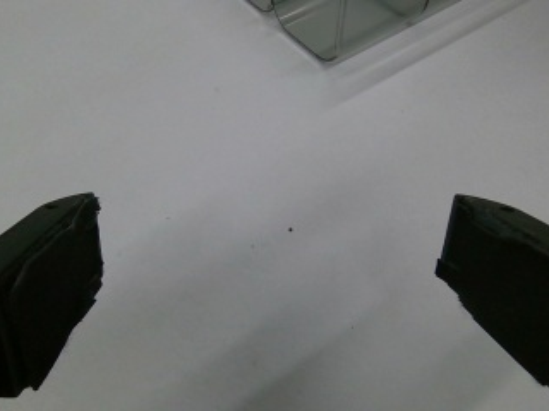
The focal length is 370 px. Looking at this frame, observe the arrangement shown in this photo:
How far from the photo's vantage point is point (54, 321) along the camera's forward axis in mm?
69

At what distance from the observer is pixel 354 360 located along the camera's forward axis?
13.2 centimetres

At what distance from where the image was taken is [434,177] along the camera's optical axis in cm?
17.0

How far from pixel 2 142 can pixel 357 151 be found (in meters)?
0.19

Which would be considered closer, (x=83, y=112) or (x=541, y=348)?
(x=541, y=348)

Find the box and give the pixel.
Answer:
(343, 26)

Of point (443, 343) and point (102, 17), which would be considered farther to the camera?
point (102, 17)

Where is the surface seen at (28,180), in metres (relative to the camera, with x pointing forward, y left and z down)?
(0.177, 0.125, -0.013)

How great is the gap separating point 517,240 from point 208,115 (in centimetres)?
15.4

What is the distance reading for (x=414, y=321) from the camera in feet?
0.46

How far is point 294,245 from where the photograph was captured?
155 millimetres

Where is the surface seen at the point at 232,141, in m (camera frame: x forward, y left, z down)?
(0.185, 0.021, -0.032)

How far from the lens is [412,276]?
5.79 inches

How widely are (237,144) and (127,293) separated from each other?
0.283 ft

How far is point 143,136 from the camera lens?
0.621ft

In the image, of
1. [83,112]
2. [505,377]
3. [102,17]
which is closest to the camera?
[505,377]

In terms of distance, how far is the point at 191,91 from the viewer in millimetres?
204

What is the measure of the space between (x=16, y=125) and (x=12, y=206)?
57 mm
